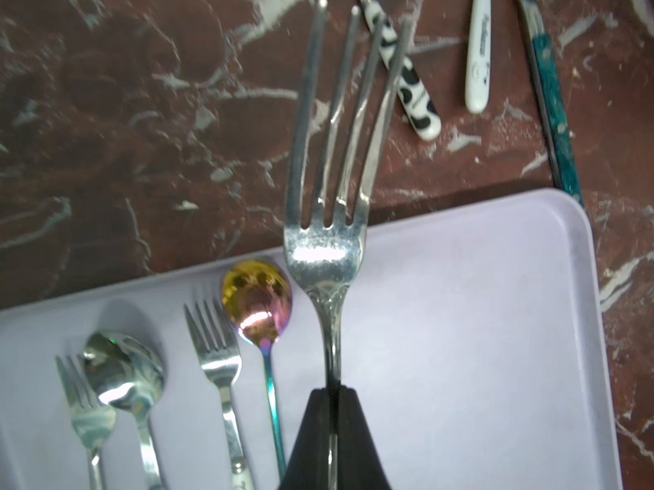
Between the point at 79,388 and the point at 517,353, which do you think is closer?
the point at 79,388

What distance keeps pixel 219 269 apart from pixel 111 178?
0.078 m

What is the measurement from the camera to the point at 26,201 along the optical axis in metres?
0.156

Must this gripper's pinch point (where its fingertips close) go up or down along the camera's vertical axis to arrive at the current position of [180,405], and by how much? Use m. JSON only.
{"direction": "down", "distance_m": 0.041}

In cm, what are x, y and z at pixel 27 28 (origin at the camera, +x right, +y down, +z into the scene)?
(-16.3, -11.0, 15.2)

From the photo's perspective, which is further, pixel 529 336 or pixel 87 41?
pixel 529 336

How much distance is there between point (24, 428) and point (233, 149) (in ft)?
0.622

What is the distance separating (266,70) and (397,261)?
137 mm

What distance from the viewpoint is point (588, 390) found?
200 millimetres

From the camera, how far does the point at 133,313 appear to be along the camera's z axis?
161 mm

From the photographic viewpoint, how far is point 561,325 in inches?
7.71

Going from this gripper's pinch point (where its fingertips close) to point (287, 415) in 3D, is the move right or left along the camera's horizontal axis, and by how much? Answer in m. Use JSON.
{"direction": "left", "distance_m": 0.027}

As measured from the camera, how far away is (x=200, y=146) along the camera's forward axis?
0.541 feet

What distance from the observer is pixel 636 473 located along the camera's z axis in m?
0.214

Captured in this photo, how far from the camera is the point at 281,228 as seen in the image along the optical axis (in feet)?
0.567

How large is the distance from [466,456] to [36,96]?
0.339 m

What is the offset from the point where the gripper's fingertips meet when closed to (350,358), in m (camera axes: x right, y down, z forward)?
(0.013, 0.019, 0.083)

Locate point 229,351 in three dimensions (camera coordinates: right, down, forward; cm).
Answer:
(-5.9, 6.1, 16.9)

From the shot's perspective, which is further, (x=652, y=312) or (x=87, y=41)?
(x=652, y=312)

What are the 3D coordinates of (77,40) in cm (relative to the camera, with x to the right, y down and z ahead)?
(-13.9, -10.6, 15.5)

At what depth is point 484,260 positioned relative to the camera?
0.186 metres

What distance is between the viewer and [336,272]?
0.088 metres

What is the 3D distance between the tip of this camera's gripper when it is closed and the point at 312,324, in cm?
8.0

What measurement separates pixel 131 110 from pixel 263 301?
12.8 centimetres
